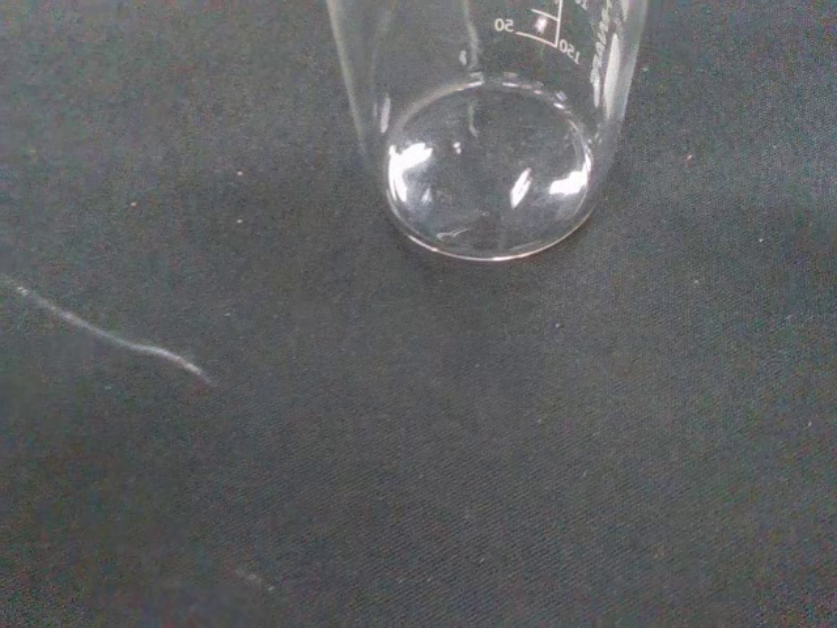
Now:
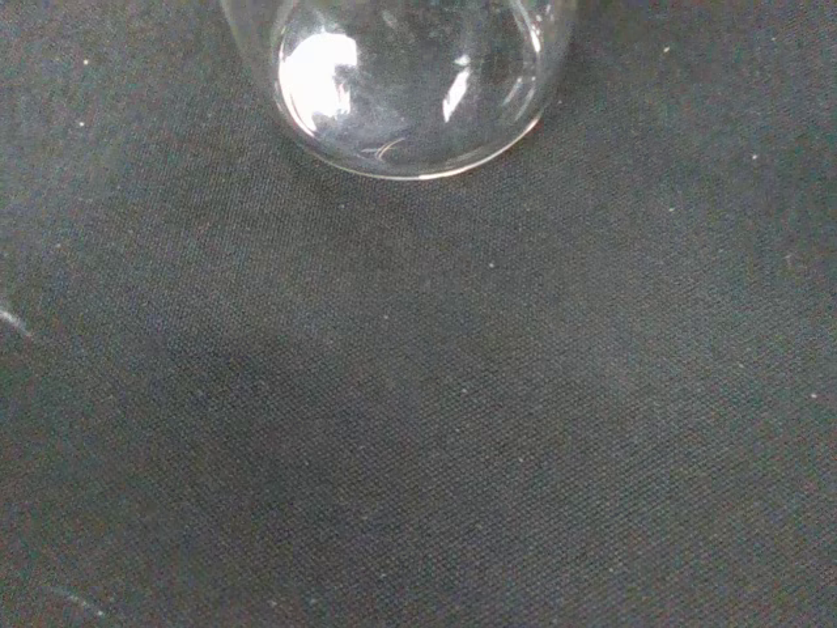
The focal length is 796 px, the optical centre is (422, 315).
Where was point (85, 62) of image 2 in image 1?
[239, 173]
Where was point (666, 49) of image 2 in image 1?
[689, 156]
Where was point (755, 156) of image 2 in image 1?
[761, 239]
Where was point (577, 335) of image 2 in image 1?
[625, 378]
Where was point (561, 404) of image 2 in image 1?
[615, 431]
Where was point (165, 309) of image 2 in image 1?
[309, 360]
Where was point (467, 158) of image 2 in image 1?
[535, 244]
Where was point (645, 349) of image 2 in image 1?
[679, 389]
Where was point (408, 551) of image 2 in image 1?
[501, 541]
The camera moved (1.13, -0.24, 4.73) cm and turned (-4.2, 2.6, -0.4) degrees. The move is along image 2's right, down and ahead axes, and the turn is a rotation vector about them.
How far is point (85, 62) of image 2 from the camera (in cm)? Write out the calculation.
Same point in image 1: (239, 173)
Lens distortion: small
Without the rotation = (239, 173) rotated by (4.2, -2.6, 0.4) degrees = (198, 108)
Disparity in x = 198 − 85 = 113 px
Pixels from centre = 198 − 422 = -224 px
Depth = (focal length × move right − pixels from centre × move ahead) / disparity = (796 × 1.13 − (-224) × 4.73) / 113 = (899.48 − (-1059.52)) / 113 = 1959 / 113 = 17.3 cm
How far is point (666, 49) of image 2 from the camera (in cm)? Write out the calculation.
Same point in image 1: (689, 156)
Lens distortion: small
Without the rotation = (689, 156) rotated by (4.2, -2.6, 0.4) degrees = (655, 99)
Disparity in y = 99 − 49 = 50 px
Pixels from centre = 99 − 315 = -216 px
Depth = (focal length × move down − pixels from centre × move ahead) / disparity = (796 × (-0.24) − (-216) × 4.73) / 50 = (-191.04 − (-1021.68)) / 50 = 830.64 / 50 = 16.6 cm
